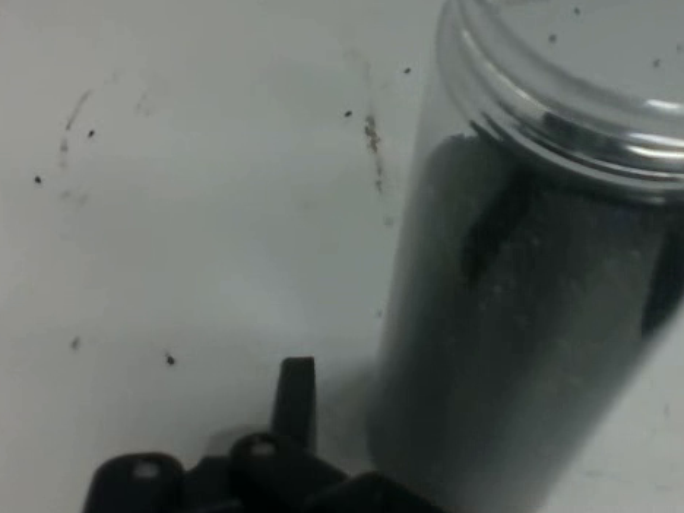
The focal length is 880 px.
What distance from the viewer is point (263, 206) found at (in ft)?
1.07

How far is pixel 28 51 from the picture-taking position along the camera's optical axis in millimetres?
364

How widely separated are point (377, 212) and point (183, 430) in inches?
4.20

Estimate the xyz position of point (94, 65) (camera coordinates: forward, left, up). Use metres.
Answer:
(0.362, 0.101, 0.078)

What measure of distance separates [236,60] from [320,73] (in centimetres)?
3.6

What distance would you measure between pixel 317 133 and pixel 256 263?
2.59 inches

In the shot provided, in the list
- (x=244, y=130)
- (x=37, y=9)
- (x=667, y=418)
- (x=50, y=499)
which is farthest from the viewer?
(x=37, y=9)

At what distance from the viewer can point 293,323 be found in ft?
0.98

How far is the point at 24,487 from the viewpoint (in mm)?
265

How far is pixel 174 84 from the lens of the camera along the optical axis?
1.177 ft

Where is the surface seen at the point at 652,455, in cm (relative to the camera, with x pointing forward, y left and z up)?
(28.1, -9.8, -6.3)

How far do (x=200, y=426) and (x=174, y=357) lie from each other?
0.084 ft

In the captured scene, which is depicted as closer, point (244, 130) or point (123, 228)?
point (123, 228)

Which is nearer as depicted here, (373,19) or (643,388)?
(643,388)

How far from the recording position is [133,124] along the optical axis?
345mm

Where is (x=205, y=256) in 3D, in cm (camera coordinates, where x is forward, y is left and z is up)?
(31.3, 4.8, 0.0)

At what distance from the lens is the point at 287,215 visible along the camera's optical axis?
0.33 meters

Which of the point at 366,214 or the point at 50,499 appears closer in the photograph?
the point at 50,499

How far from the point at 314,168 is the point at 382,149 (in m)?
0.03

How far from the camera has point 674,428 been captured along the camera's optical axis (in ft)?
0.94

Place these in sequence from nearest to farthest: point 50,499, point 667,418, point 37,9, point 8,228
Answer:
1. point 50,499
2. point 667,418
3. point 8,228
4. point 37,9

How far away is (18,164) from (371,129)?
0.13m

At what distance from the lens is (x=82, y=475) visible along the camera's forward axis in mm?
268
